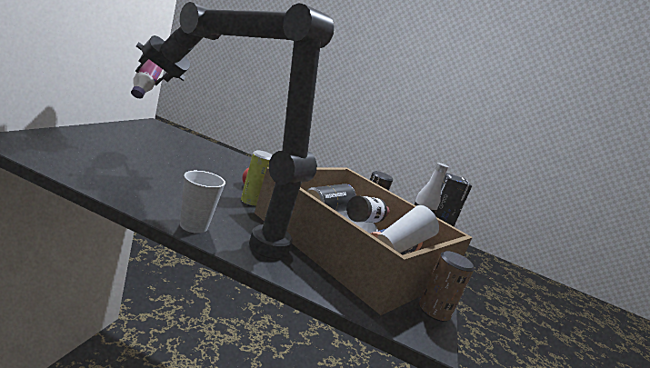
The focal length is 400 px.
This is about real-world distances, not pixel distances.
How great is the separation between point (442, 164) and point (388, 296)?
440 millimetres

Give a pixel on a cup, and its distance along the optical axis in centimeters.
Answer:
[199,200], 77.3 centimeters

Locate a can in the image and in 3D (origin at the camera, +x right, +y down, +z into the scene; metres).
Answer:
(445, 285), at (0.226, 0.190, 0.756)

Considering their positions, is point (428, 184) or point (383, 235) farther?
point (428, 184)

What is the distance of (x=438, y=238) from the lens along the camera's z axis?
0.97 m

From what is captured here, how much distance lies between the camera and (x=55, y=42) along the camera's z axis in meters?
1.01

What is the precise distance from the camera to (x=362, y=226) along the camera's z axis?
1.01 m

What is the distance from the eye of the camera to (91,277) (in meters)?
1.48

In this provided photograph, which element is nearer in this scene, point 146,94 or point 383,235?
point 383,235

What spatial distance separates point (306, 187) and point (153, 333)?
1150 mm

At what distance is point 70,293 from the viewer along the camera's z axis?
140.5 centimetres

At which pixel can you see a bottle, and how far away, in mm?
[366, 209], 911 mm

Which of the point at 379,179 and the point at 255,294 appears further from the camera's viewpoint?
the point at 255,294

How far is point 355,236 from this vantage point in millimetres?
771

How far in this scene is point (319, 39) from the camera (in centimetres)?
72.8

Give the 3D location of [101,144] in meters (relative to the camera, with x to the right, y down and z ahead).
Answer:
(-0.600, -0.105, 1.079)

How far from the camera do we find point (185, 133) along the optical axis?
1.41 metres

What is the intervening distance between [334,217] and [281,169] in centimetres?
14.7

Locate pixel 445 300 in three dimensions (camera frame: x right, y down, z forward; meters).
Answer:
(0.227, 0.219, 0.762)

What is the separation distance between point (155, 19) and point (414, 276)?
3.711ft
